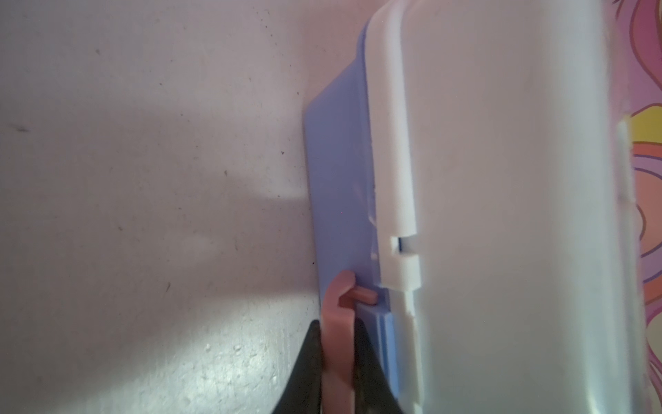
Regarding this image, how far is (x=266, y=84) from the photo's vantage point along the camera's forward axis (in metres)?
0.141

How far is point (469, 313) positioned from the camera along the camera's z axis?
6.7 centimetres

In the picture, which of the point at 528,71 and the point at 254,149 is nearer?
the point at 528,71

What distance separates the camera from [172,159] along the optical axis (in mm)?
113

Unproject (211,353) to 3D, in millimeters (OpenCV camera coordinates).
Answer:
(-63, 72, 119)

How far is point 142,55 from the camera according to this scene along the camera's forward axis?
108 millimetres

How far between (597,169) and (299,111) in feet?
0.459

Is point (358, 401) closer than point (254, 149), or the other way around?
point (358, 401)

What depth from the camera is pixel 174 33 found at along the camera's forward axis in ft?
0.378

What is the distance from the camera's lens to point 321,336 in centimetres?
8.3

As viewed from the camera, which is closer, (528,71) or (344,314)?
(528,71)

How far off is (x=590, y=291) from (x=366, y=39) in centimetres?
8.8

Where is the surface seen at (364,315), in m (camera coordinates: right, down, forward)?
(0.012, 0.040, 0.088)

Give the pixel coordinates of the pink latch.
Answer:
(338, 297)

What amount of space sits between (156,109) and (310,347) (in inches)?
4.73

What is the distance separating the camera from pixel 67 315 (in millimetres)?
91

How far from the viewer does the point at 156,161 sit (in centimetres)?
10.9

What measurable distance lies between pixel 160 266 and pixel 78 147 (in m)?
0.056
